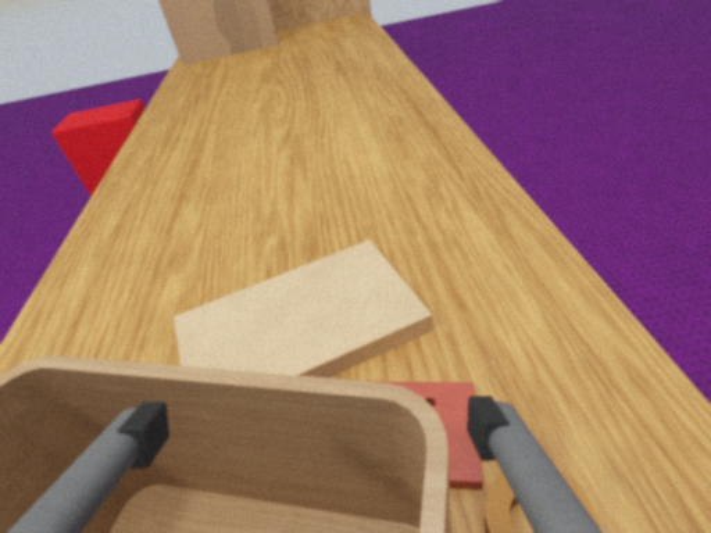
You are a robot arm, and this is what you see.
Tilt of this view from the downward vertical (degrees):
50
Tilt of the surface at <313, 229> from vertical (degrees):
90
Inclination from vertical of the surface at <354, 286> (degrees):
90
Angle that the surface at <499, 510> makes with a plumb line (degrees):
90
